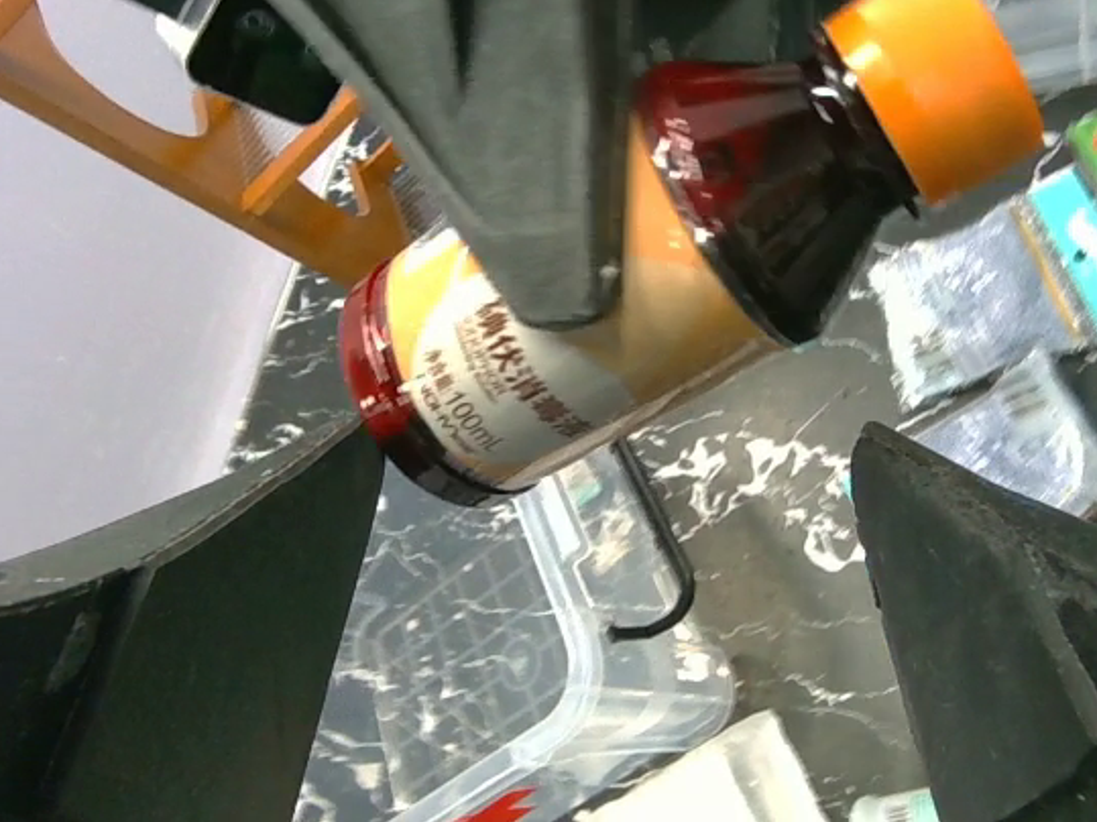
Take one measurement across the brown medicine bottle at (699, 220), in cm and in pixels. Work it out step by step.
Physical size ≈ 9.7 cm
Edges: (356, 399), (1013, 57)
Size in the image = √((1013 - 356)² + (399 - 57)²) = 741 px
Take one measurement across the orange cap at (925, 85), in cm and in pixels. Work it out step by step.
Physical size ≈ 1.7 cm
Edges: (875, 116), (1004, 39)
Size in the image = √((1004 - 875)² + (116 - 39)²) = 150 px
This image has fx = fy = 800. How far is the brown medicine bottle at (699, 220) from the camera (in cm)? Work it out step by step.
Depth = focal length × physical size / size in the image = 800 × 9.7 / 741 = 10.5 cm
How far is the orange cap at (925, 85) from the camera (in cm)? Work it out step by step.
Depth = focal length × physical size / size in the image = 800 × 1.7 / 150 = 9.1 cm
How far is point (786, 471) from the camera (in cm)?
36.9
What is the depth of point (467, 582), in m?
0.445
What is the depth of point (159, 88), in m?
0.643
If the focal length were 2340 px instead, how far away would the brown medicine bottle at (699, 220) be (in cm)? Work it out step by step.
Depth = focal length × physical size / size in the image = 2340 × 9.7 / 741 = 30.6 cm
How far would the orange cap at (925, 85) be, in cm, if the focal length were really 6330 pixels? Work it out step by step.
Depth = focal length × physical size / size in the image = 6330 × 1.7 / 150 = 71.7 cm
